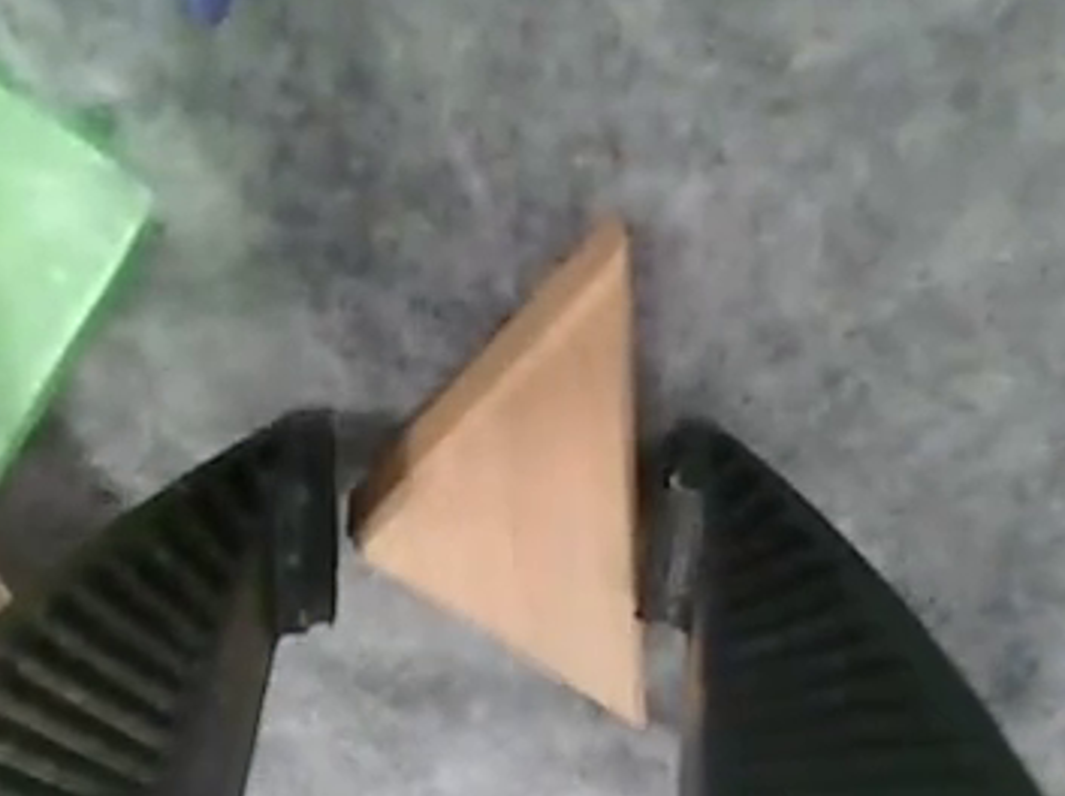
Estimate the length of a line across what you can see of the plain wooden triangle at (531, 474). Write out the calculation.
Physical size ≈ 2.3 cm
Edge pixels: (370, 480), (636, 471)
Size in pixels = √((636 - 370)² + (480 - 471)²) = 266 px
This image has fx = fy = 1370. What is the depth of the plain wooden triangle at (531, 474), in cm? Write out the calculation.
Depth = focal length × physical size / size in pixels = 1370 × 2.3 / 266 = 11.8 cm
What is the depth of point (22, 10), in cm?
10.3
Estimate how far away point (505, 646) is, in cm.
12.9
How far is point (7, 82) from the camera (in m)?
0.101
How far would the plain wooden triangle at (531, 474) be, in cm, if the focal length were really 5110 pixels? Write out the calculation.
Depth = focal length × physical size / size in pixels = 5110 × 2.3 / 266 = 44.2 cm
